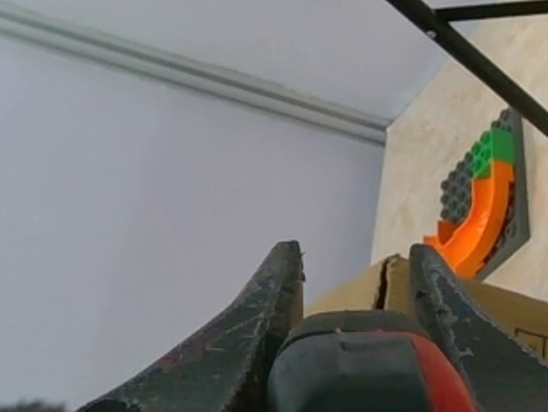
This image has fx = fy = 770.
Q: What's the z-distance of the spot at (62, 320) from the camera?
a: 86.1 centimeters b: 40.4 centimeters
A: a: 86.1 centimeters
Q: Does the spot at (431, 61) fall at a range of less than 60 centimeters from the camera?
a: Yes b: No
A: b: No
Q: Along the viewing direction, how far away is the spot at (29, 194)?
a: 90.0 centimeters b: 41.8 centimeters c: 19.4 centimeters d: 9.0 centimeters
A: a: 90.0 centimeters
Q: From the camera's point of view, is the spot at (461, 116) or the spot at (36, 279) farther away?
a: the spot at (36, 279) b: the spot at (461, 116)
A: a: the spot at (36, 279)
